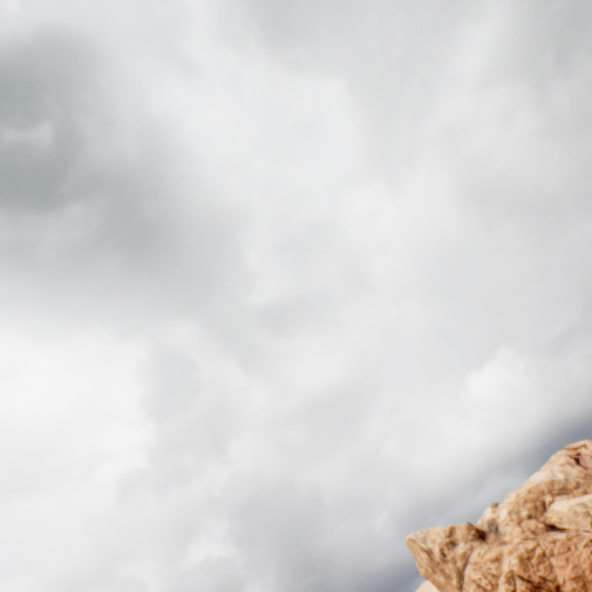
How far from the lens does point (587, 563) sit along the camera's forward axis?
185 feet

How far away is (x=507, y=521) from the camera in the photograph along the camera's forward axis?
239 feet

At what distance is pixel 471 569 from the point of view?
6469 cm

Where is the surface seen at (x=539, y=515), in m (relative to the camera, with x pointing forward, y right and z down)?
(71.41, 44.03, 38.63)

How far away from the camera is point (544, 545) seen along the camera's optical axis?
60.8 metres

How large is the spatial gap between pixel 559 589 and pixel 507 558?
7.99m

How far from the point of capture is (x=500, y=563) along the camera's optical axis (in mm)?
62424

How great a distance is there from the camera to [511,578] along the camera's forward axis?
59.9 meters

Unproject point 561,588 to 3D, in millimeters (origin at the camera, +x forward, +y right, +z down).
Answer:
(55800, 38068, 40868)

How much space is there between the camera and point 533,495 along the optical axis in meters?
73.6

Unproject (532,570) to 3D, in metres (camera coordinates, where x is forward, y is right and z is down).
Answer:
(57.82, 34.99, 39.45)

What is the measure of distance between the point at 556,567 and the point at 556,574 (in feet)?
3.08

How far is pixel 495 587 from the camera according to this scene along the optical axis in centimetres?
6030

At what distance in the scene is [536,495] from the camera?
2895 inches
